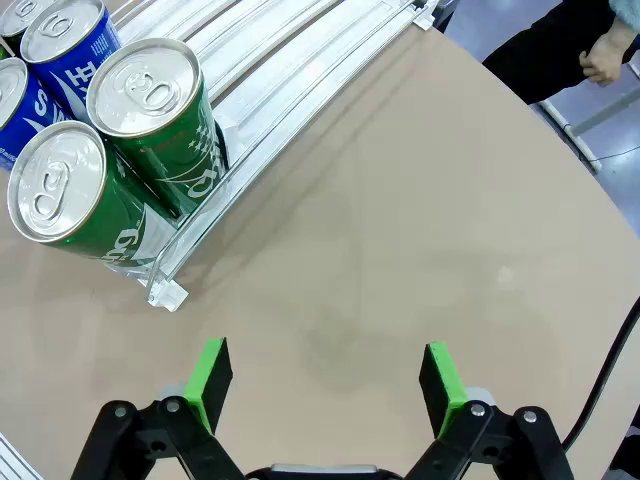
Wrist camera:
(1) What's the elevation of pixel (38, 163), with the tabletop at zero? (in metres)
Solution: It's 0.141 m up.
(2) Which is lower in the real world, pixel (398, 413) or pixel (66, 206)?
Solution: It's pixel (398, 413).
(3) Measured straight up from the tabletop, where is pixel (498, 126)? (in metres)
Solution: Its height is 0.000 m.
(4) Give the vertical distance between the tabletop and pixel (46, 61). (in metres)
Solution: It's 0.139 m up.
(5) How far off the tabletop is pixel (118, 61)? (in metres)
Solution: It's 0.140 m up.
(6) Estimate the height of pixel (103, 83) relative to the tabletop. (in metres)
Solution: It's 0.140 m up.
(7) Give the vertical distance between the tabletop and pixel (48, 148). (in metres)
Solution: Its height is 0.142 m.
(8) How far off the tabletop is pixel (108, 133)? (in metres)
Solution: It's 0.138 m up.
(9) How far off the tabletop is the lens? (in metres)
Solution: It's 0.264 m up.
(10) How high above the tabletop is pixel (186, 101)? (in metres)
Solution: Its height is 0.137 m.
